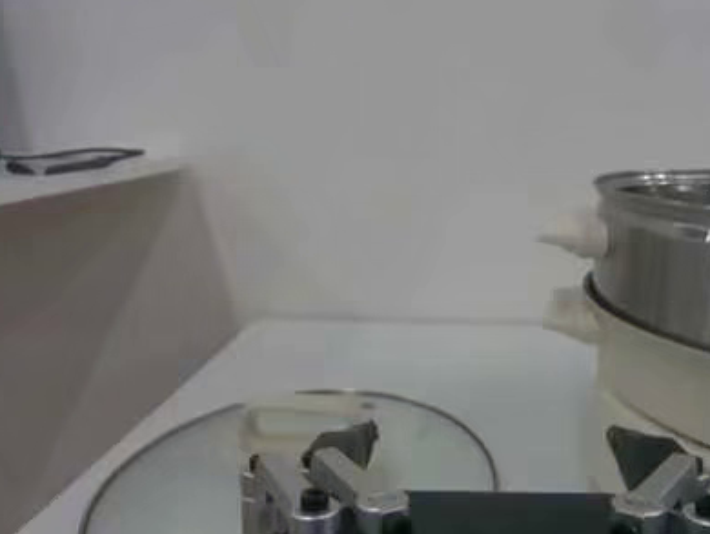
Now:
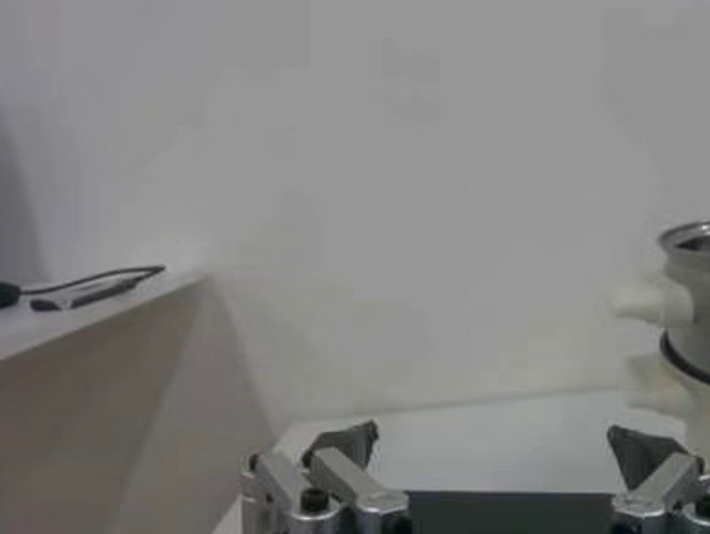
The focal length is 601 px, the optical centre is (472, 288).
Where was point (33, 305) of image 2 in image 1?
[9, 167]
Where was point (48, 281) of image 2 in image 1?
[28, 151]
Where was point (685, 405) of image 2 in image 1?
[593, 332]
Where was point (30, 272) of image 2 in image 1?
[14, 142]
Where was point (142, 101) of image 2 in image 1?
out of view
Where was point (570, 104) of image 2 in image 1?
[563, 42]
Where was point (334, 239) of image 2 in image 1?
[316, 147]
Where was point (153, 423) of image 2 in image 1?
[126, 303]
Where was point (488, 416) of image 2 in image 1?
[444, 336]
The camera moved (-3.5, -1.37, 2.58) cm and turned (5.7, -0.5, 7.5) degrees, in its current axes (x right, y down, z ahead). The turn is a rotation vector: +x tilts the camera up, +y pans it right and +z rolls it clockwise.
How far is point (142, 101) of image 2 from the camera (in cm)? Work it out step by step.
Same point in image 1: out of view, so can't triangulate
Depth ~ 70.7 cm
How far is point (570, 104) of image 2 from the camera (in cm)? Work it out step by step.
Same point in image 1: (563, 42)
Lens distortion: small
Corrected for the turn = (563, 42) rotated by (-5.7, 0.5, -7.5) degrees = (537, 99)
Parallax in x = 537 - 570 = -33 px
Pixels from centre = 537 - 472 = 65 px
Depth = (focal length * move right - pixels from centre * move ahead) / parallax = (601 * (-3.5) - 65 * 2.58) / (-33) = (-2103.5 - 167.7) / (-33) = -2271.2 / (-33) = 68.8 cm
